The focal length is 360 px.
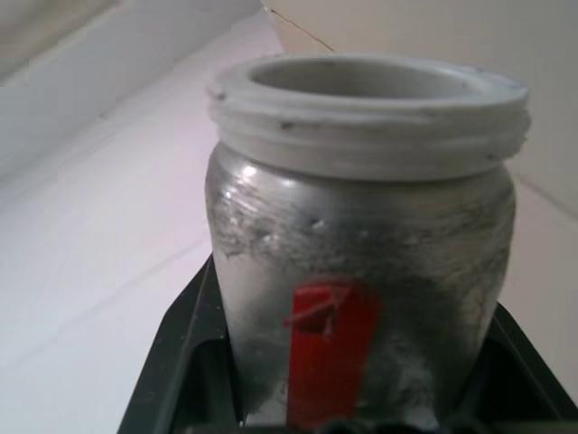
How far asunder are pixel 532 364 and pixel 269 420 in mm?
47

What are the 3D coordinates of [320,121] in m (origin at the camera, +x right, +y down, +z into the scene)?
(0.005, -0.015, 0.056)

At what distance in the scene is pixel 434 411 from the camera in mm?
62

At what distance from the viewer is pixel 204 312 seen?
64 millimetres

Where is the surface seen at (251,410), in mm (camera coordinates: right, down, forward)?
(-7, 35, 64)

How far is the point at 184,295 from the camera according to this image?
0.07 m

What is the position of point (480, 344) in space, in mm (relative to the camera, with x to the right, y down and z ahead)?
(35, 23, 65)

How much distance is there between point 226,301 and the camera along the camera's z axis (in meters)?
0.06

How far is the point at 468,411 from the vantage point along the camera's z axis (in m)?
0.06

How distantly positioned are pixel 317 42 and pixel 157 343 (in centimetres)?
62.8

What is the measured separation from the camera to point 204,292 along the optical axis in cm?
6.8

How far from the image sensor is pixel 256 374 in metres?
0.06

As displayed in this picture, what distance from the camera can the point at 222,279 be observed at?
6.0cm

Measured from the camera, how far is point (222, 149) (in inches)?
2.36
